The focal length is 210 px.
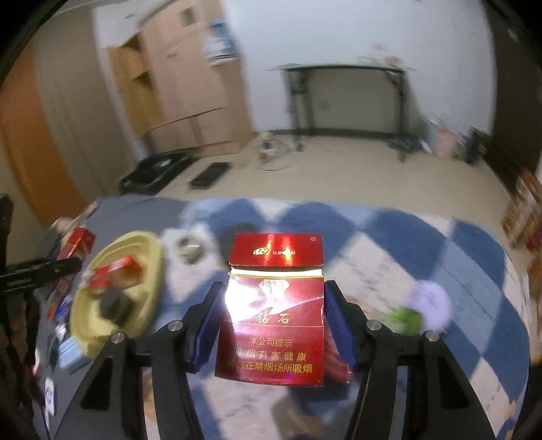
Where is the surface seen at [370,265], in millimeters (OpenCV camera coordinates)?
(125, 48, 244)

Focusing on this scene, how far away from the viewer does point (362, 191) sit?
1.144 m

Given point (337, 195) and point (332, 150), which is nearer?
point (337, 195)

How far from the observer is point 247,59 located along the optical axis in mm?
1491

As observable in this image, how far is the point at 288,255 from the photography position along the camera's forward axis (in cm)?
12.0

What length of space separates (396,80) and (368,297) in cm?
172.1

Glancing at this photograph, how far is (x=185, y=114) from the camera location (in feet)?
5.396

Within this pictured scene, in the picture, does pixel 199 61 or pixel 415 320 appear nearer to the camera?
pixel 415 320

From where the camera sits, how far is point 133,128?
1.627 meters

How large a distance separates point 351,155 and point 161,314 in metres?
1.591

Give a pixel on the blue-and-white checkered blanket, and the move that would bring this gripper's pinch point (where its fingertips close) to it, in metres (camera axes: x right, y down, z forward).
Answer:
[407, 244], offset (0.186, -0.015, 0.118)

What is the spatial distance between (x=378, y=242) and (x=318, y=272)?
0.636 ft

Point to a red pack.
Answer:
(115, 274)

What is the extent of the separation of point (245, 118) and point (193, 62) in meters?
0.772

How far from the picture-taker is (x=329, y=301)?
0.324ft

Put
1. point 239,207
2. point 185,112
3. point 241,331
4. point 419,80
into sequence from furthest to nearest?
point 185,112 → point 419,80 → point 239,207 → point 241,331

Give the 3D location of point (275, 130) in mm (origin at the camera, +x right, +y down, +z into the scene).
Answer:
(49, -993, 1982)

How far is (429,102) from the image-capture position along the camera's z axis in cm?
116.8

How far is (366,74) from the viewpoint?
1.267 metres
